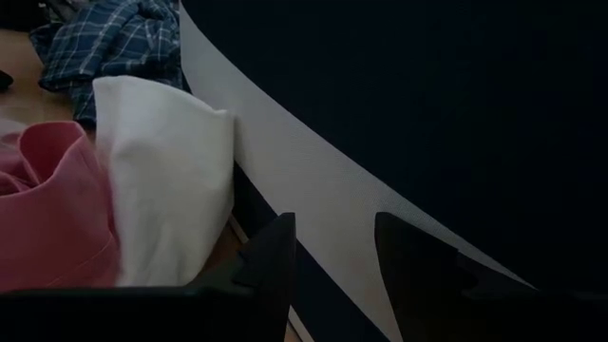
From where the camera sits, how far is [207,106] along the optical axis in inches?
6.71

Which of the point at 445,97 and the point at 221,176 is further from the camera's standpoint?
the point at 221,176

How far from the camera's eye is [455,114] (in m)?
0.078

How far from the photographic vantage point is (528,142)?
2.62 inches

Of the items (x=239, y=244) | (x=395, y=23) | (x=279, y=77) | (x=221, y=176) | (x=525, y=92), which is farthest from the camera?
(x=239, y=244)

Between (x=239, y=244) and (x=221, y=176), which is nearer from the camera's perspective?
(x=221, y=176)

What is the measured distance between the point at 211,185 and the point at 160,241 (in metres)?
0.042

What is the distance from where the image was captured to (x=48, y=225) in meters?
0.122

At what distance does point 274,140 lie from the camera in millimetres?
153

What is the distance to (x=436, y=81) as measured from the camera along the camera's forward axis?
80 mm

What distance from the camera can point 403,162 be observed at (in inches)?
3.71

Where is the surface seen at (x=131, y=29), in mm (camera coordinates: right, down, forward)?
(-227, -187, 401)

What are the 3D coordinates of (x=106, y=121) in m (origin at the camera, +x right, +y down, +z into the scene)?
(-0.111, -0.029, 0.172)

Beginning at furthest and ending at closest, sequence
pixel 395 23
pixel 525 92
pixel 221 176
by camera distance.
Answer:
pixel 221 176, pixel 395 23, pixel 525 92

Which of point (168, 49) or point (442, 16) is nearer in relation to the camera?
point (442, 16)

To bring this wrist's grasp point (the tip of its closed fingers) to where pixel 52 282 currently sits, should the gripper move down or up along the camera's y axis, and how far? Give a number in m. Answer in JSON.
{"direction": "down", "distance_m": 0.028}

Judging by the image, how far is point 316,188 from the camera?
135 mm

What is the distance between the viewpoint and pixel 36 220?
0.387 ft

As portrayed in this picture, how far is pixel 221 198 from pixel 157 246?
0.144 feet

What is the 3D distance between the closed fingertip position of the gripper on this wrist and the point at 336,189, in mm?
19

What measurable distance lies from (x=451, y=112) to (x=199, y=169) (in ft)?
0.451

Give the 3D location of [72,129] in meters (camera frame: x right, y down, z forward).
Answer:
(-0.123, -0.023, 0.162)

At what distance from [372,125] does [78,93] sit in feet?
1.241

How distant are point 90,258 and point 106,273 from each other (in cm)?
1.5

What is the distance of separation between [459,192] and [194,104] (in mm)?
140

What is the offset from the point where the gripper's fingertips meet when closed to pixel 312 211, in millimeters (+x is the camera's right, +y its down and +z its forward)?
(-7, -1, 33)

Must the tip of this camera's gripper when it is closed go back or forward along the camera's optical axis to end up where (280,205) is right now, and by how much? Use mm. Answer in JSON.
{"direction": "forward", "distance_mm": 55}
